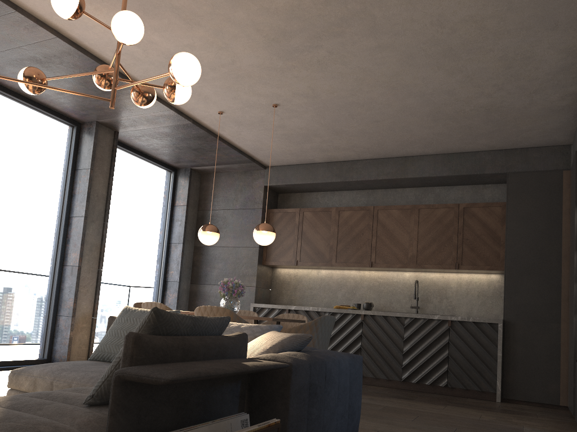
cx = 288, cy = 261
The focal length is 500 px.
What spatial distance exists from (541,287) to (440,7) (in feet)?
11.7

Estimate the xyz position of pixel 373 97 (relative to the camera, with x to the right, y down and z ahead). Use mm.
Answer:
(860, -1661, 5015)

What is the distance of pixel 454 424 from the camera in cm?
417

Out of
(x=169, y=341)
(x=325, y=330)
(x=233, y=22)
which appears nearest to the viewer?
(x=169, y=341)

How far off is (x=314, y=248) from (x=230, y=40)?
11.8ft

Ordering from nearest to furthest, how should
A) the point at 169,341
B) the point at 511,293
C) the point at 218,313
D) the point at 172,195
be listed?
the point at 169,341 → the point at 218,313 → the point at 511,293 → the point at 172,195

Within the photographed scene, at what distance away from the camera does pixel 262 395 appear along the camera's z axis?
234cm

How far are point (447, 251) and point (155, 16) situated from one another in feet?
14.4

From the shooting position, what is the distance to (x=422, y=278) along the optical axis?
22.5ft

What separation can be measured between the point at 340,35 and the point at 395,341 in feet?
12.5

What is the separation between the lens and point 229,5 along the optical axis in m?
3.71

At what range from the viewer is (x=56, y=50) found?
4.46m

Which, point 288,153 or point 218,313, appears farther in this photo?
point 288,153

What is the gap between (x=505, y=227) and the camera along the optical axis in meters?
6.16

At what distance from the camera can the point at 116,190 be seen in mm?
6827

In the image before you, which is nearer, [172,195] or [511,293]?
[511,293]

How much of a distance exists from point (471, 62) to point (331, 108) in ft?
5.17

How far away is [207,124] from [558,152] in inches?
166

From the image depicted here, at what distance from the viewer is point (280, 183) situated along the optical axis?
7462mm

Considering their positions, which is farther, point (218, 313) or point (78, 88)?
point (78, 88)

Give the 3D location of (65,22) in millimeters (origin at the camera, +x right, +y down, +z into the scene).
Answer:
(-1837, -1971, 4091)

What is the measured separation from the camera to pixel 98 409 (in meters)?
1.94

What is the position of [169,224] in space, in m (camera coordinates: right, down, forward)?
(-1.86, -0.58, 7.78)
